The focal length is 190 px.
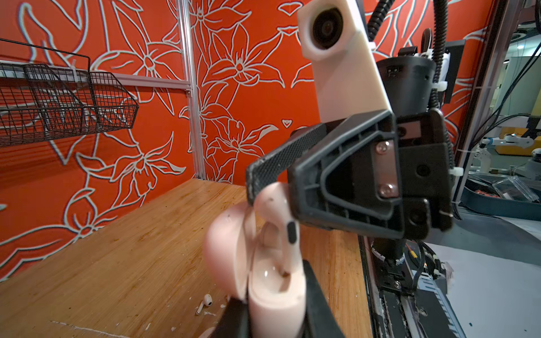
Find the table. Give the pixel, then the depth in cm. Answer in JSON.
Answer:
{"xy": [117, 264], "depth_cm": 42.9}

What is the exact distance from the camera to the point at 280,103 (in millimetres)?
763

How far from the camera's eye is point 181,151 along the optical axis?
0.850 metres

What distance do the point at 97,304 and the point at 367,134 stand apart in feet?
1.676

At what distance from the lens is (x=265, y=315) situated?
0.200ft

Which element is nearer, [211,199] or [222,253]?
[222,253]

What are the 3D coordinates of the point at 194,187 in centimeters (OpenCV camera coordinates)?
(-33.4, 9.5, 79.5)

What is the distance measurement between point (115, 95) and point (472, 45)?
3.486ft

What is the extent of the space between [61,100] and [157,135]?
290mm

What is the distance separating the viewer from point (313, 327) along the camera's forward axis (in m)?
0.061

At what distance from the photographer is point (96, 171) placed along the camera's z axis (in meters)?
0.545

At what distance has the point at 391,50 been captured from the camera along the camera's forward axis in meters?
0.608

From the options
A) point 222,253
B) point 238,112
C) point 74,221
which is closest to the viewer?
point 222,253

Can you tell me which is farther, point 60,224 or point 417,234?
point 60,224

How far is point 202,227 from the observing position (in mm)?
557

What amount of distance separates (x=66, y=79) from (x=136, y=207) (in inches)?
15.68

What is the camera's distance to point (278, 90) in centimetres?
75.2

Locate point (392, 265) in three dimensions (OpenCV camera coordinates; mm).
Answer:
(260, 210, 415)
